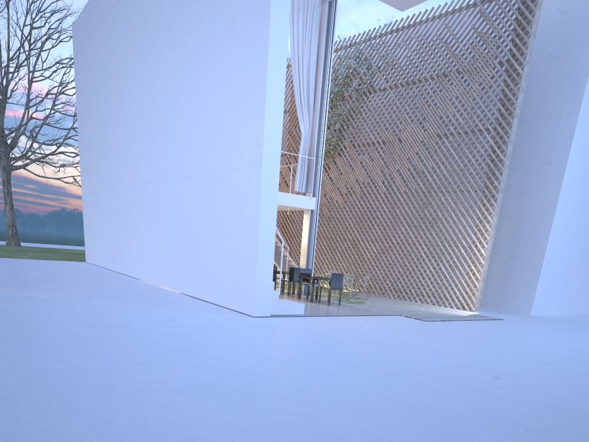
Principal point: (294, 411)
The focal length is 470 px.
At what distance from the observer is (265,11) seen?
3.99 metres

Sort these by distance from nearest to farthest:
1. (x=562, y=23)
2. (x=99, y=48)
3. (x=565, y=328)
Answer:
(x=565, y=328)
(x=562, y=23)
(x=99, y=48)

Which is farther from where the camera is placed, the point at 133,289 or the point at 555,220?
the point at 555,220

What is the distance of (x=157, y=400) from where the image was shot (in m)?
2.14

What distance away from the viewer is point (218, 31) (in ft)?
15.3

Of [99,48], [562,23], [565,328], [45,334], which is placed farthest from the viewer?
[99,48]

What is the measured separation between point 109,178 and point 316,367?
290 inches

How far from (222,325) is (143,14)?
5.02m

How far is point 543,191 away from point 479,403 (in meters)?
6.19

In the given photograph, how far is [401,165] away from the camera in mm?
7655

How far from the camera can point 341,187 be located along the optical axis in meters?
8.64

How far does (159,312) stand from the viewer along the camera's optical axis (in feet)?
14.9

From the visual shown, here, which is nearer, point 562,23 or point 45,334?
point 45,334

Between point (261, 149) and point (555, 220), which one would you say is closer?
point (261, 149)

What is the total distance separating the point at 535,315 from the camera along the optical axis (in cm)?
747

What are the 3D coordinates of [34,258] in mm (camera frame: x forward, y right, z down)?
(10445, -5745, -3381)

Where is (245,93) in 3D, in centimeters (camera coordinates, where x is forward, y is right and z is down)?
(440, -46, -295)

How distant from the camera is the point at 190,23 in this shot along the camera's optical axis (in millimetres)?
5131

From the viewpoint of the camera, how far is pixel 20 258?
10.1 metres

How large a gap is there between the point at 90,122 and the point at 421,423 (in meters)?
9.79

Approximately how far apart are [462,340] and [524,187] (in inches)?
172

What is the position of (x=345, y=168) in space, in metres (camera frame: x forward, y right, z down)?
(8.52, 0.92, -4.36)

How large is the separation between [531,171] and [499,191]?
1010mm
